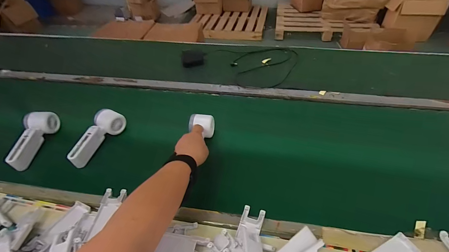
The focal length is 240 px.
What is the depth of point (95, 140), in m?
0.571
